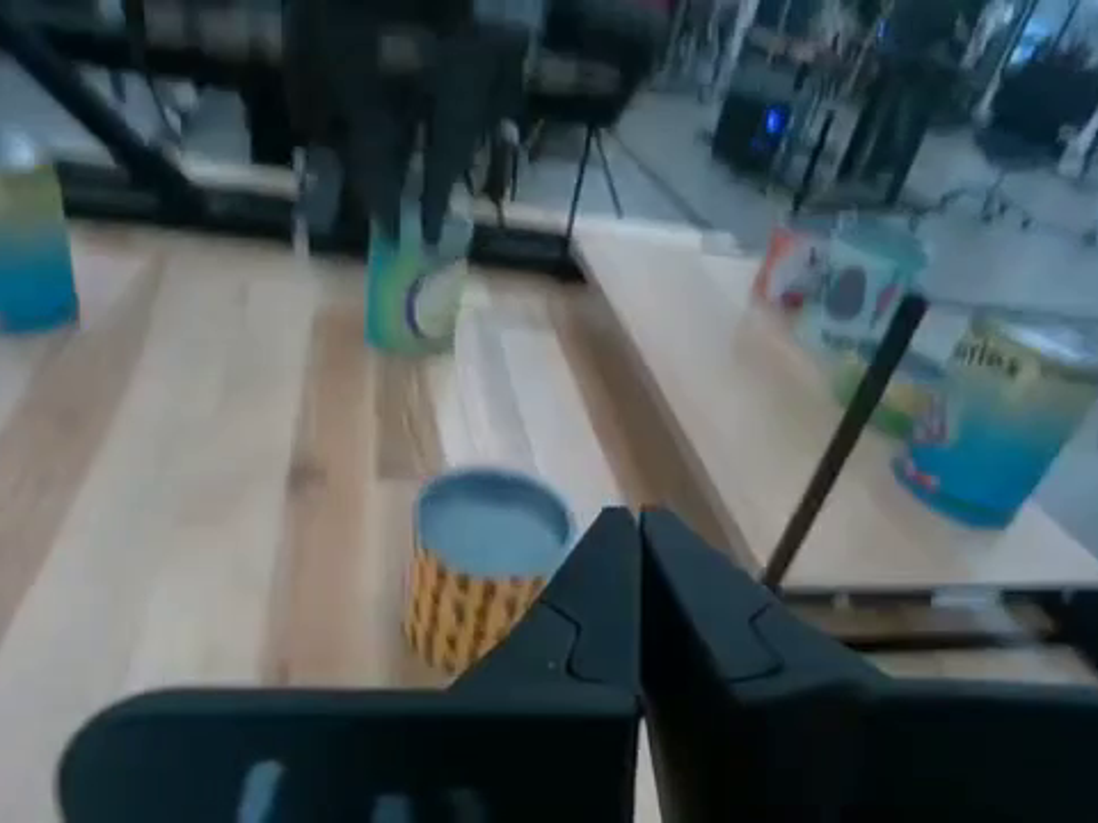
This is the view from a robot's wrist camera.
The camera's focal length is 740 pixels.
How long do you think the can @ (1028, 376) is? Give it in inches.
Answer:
4.1 in.
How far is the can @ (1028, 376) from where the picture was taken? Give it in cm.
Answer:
33.7 cm.
